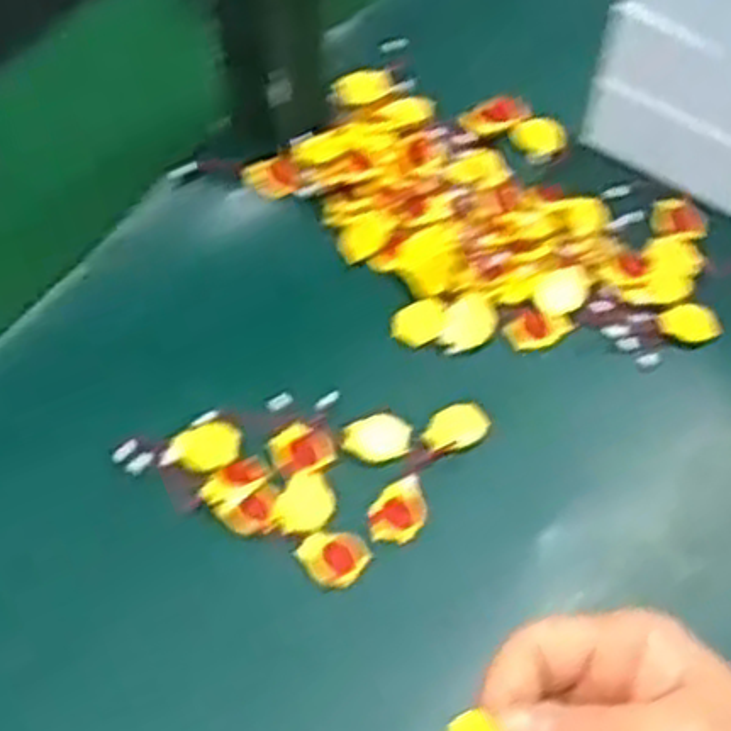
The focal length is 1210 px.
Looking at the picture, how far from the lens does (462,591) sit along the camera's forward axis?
1.548 ft

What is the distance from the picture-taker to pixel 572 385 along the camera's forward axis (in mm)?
526

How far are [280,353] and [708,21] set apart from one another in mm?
237

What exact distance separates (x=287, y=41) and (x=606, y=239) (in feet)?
0.56

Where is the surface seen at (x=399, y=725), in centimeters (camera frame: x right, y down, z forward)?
(1.2, 13.4, 44.0)

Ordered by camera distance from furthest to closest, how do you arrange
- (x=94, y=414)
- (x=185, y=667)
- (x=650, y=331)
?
1. (x=650, y=331)
2. (x=94, y=414)
3. (x=185, y=667)

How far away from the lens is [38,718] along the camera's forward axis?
16.94 inches

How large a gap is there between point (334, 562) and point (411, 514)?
0.04 m

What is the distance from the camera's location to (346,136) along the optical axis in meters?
0.59

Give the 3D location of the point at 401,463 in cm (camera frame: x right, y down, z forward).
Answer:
(1.5, 4.1, 49.9)

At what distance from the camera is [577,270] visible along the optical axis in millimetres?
561

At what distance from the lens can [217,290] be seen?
54.5cm

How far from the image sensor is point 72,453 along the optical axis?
482mm

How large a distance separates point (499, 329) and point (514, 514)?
0.09 meters

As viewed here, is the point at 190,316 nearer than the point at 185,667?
No

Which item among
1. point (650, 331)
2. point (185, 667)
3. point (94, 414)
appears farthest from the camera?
point (650, 331)

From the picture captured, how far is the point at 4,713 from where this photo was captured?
429 mm

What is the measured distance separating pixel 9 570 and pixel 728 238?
369 mm

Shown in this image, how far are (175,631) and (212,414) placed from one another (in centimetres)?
9.8

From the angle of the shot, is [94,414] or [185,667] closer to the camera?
[185,667]

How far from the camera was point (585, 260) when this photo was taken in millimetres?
567

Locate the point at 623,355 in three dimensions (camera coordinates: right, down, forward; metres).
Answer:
(0.116, -0.004, 0.540)

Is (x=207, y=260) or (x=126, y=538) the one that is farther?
(x=207, y=260)
